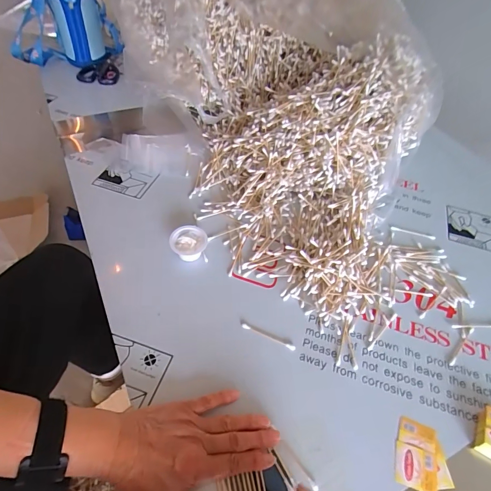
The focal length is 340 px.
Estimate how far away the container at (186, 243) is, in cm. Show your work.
Edges: (169, 243), (207, 243)
Real size ≈ 5.8 cm
Size in the image = 207 − 169 = 38 px
Distance = focal length × real size / size in the image = 340 × 5.8 / 38 = 51.9 cm
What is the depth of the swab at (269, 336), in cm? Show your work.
Edges: (240, 323), (295, 348)
Real size ≈ 7.8 cm
Size in the image = √((295 − 240)² + (348 − 323)²) = 60 px
Distance = focal length × real size / size in the image = 340 × 7.8 / 60 = 44.2 cm
